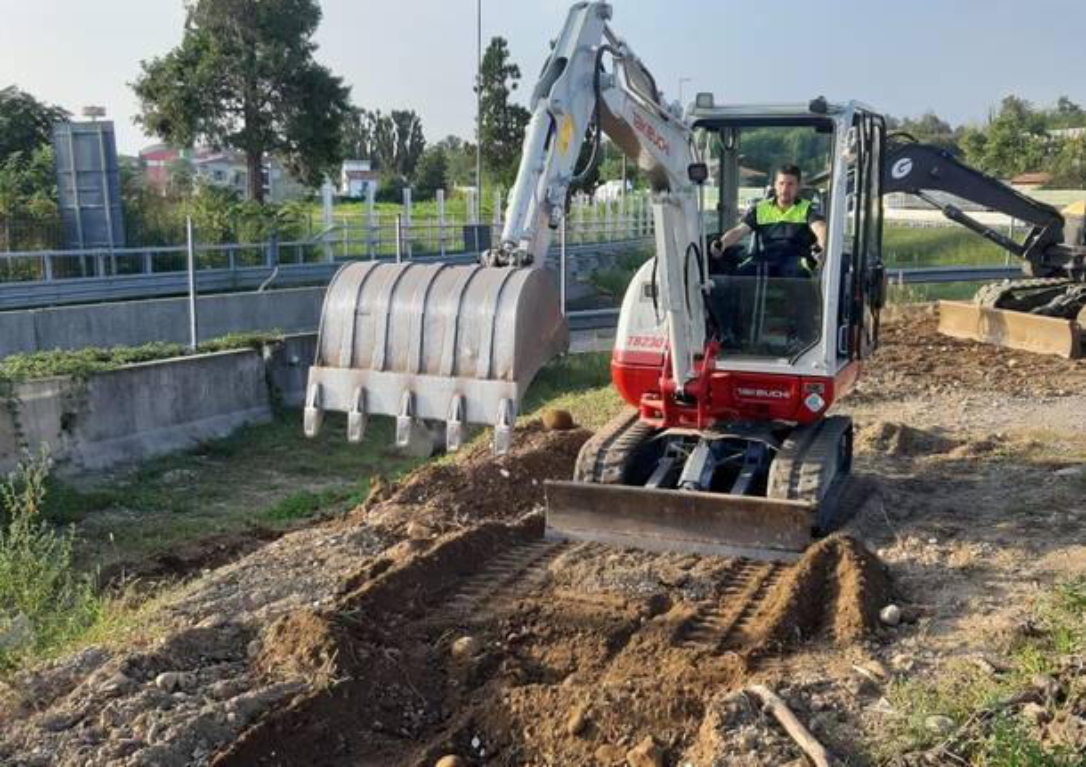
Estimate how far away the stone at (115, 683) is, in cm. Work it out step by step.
Edges: (103, 696), (129, 677)
Real size ≈ 15.0 cm
Apparent size = √((129 − 103)² + (696 − 677)²) = 32 px
Focal length ≈ 1170 px
Distance from the camera = focal length × real size ÷ apparent size = 1170 × 15.0 ÷ 32 = 548.4 cm
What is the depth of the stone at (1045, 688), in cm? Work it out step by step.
Edges: (1032, 685), (1062, 685)
Real size ≈ 11.9 cm
Apparent size = 1062 − 1032 = 30 px
Distance from the camera = focal length × real size ÷ apparent size = 1170 × 11.9 ÷ 30 = 464.1 cm
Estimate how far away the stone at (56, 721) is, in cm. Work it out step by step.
Edges: (39, 724), (78, 719)
Real size ≈ 17.2 cm
Apparent size = √((78 − 39)² + (724 − 719)²) = 39 px
Distance from the camera = focal length × real size ÷ apparent size = 1170 × 17.2 ÷ 39 = 516.0 cm
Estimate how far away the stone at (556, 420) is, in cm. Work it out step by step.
Edges: (542, 420), (574, 420)
Real size ≈ 32.9 cm
Apparent size = 574 − 542 = 32 px
Distance from the camera = focal length × real size ÷ apparent size = 1170 × 32.9 ÷ 32 = 1202.9 cm
